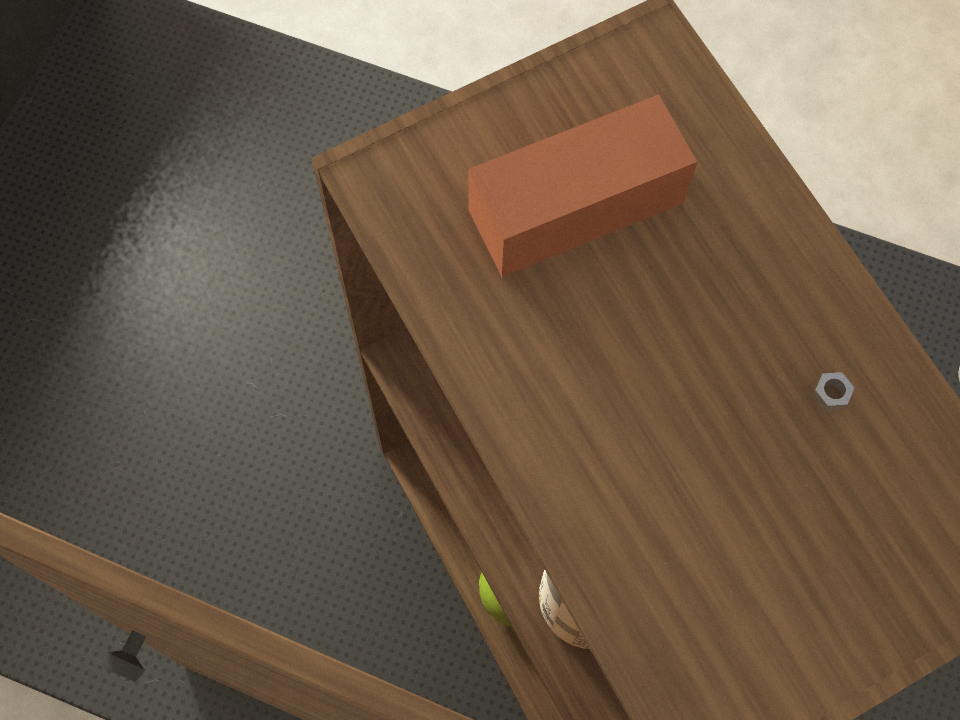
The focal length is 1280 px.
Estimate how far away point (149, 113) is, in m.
1.254
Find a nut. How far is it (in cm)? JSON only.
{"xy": [836, 382], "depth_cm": 60.4}
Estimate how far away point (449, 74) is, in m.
2.064
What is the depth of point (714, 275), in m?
0.629
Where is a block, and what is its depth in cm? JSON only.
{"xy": [580, 184], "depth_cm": 59.9}
